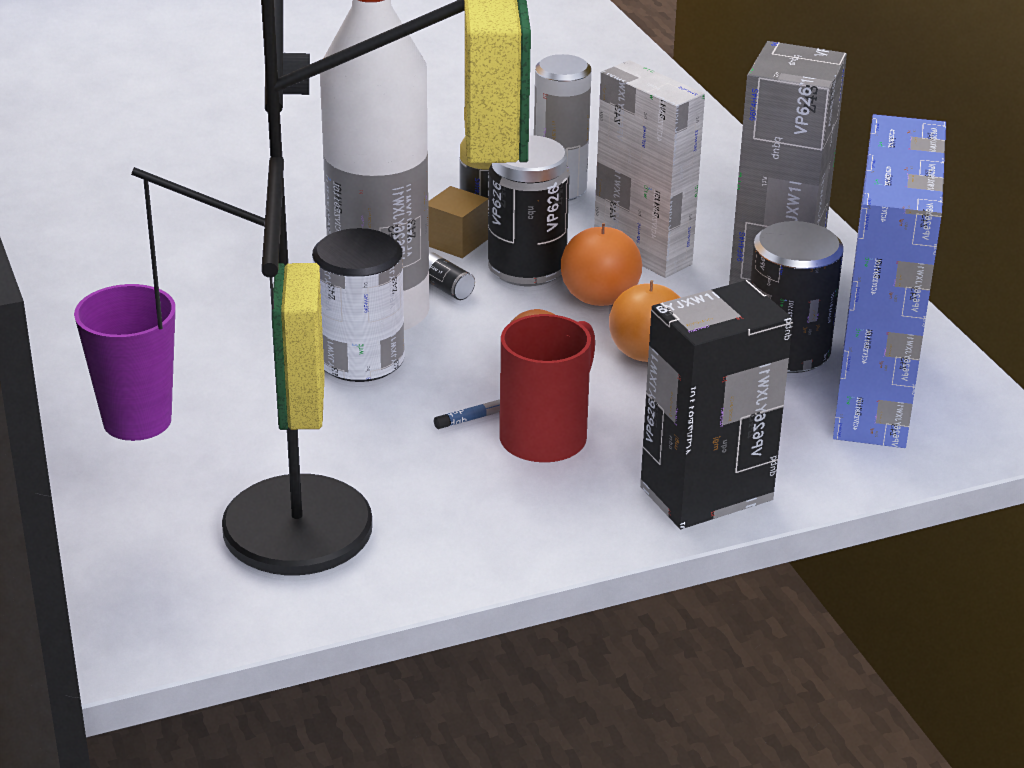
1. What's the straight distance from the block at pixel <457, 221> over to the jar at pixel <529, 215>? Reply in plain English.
The segment joining the block at pixel <457, 221> and the jar at pixel <529, 215> has a length of 0.09 meters.
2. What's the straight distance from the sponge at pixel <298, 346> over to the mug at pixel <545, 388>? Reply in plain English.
The segment joining the sponge at pixel <298, 346> and the mug at pixel <545, 388> has a length of 0.35 meters.
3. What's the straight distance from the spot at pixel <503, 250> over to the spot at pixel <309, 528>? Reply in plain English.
The segment joining the spot at pixel <503, 250> and the spot at pixel <309, 528> has a length of 0.40 meters.
